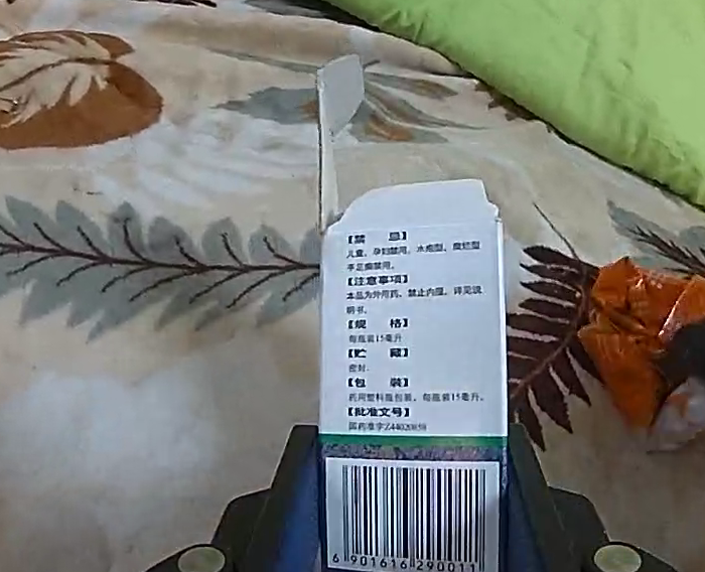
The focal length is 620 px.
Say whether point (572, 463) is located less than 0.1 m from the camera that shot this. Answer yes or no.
no
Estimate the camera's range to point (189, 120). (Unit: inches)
11.1 in
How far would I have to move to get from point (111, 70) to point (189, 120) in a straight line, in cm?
5.2 cm
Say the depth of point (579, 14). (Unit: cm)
42.2 cm
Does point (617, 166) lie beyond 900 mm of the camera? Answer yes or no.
no
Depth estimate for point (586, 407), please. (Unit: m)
0.221 m
